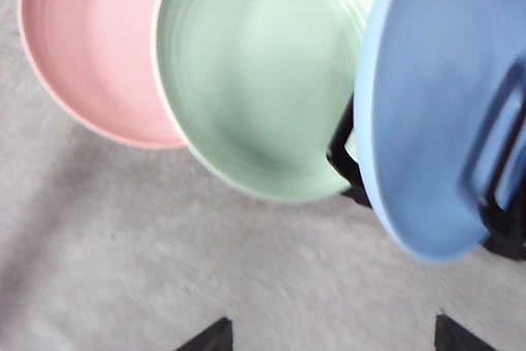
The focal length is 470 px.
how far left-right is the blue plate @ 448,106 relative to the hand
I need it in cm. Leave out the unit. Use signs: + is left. -7.6
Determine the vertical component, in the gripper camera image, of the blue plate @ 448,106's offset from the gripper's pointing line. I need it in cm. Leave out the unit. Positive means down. -3.1
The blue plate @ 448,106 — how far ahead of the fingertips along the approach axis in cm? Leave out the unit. 20.5
